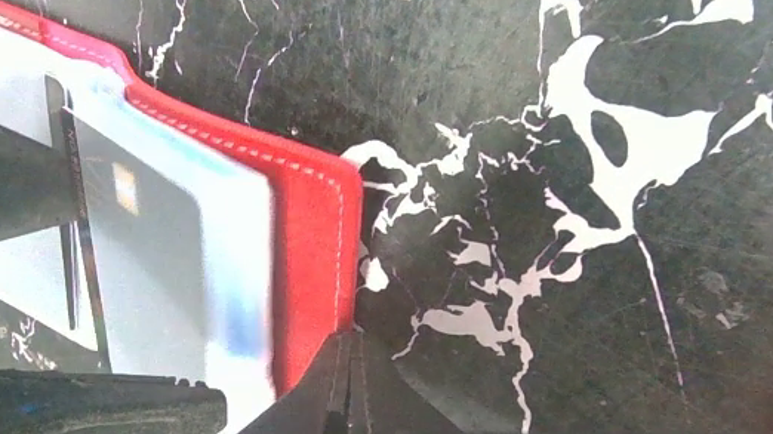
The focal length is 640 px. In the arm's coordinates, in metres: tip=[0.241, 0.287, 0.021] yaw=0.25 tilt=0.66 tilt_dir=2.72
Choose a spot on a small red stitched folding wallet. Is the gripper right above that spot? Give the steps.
Small red stitched folding wallet: at (317, 182)
Spot straight below the gripper: (365, 332)
Offset right in the picture: about -0.009 m
Offset up in the picture: about 0.038 m
Picture right, in the arm's axes = (cos(yaw), sin(yaw)) = (cos(0.25), sin(0.25)) = (0.969, 0.247)
Picture up, in the arm's axes = (-sin(yaw), cos(yaw)) = (-0.247, 0.969)
Move = offset right * picture right + offset up * picture up = -0.009 * (0.969, 0.247) + 0.038 * (-0.247, 0.969) = (-0.018, 0.035) m
Target = tip + move = (0.241, 0.287) + (-0.018, 0.035) = (0.223, 0.322) m
Distance to move = sqrt((-0.018)^2 + 0.035^2) = 0.039 m
Lined up (within 0.02 m)? 0.039 >= 0.02, so no
